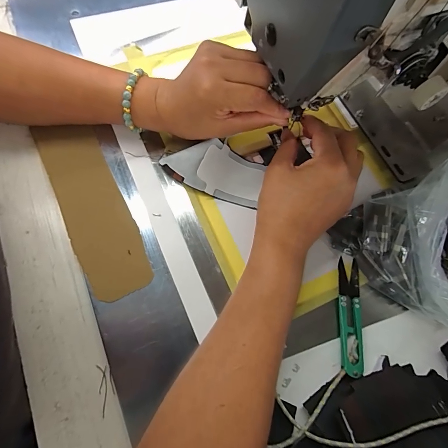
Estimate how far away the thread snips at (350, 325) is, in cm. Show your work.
Opposite edges: (342, 258), (350, 377)
Actual span ≈ 11.2 cm
Span in the image = √((350 - 342)² + (377 - 258)²) = 119 px
Focal length ≈ 290 px
Depth = focal length · actual span / span in the image = 290 · 11.2 / 119 = 27.3 cm
